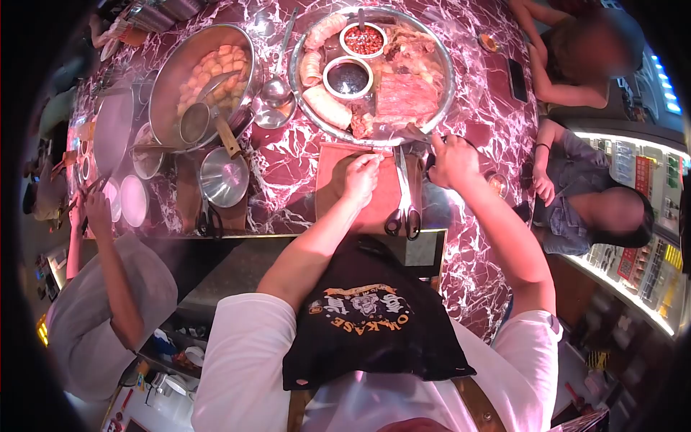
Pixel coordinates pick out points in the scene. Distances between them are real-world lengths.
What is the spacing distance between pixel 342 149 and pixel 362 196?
0.14 metres

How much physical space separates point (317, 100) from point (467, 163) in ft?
1.18

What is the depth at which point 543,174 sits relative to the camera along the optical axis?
501mm

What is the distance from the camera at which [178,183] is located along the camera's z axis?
51.3 centimetres

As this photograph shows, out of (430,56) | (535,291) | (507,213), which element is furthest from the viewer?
(430,56)

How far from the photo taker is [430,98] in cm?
47.6

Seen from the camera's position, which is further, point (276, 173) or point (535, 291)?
point (276, 173)

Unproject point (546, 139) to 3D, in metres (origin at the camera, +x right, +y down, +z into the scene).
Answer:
(0.671, -0.306, 0.531)

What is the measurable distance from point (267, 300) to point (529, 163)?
0.85 m

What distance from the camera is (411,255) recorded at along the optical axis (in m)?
1.55

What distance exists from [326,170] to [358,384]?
0.47 m

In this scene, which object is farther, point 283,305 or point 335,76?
point 335,76

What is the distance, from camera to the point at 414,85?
45.4 cm

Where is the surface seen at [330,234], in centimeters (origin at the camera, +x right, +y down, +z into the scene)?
(-5.5, 1.9, 43.1)

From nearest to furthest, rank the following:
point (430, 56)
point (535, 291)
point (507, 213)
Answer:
point (535, 291), point (507, 213), point (430, 56)

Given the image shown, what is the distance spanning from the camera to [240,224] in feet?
1.79

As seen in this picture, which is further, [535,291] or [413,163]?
[413,163]

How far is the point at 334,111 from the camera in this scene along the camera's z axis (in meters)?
0.47

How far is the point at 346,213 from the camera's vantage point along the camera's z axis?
17.98 inches

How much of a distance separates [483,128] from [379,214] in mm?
410

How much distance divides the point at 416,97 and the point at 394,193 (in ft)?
0.84

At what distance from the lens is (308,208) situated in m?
0.57

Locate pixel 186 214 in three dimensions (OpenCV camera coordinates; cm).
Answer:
(-53.5, -3.3, 53.2)
